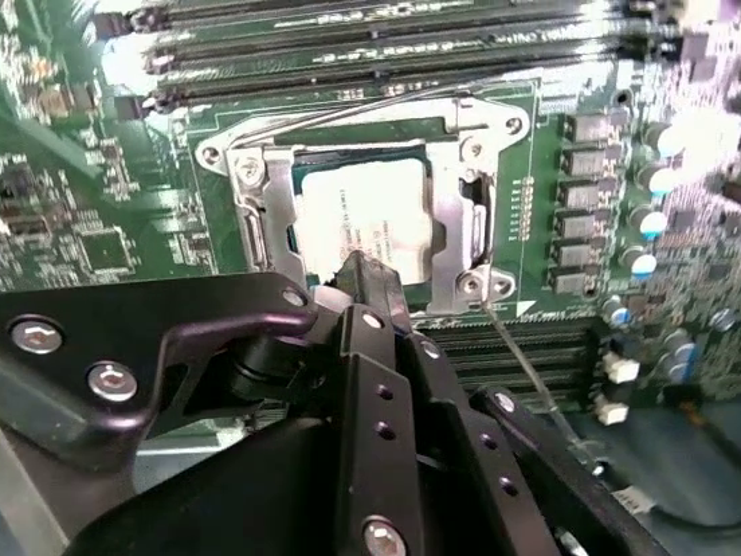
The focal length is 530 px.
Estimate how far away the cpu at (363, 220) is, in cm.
17.1
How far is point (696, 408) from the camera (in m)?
0.214
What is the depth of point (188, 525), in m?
0.064
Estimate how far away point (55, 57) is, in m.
0.157
